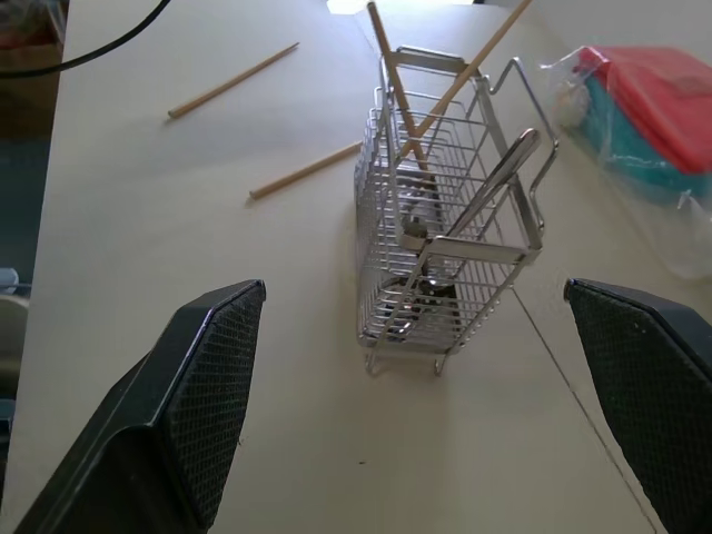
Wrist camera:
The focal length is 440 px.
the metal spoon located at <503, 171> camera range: 27.2 cm
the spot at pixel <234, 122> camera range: 47.4 cm
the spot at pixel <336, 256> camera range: 38.8 cm
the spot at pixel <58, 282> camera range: 32.7 cm
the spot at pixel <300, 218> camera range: 40.8 cm
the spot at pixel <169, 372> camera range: 6.2 cm
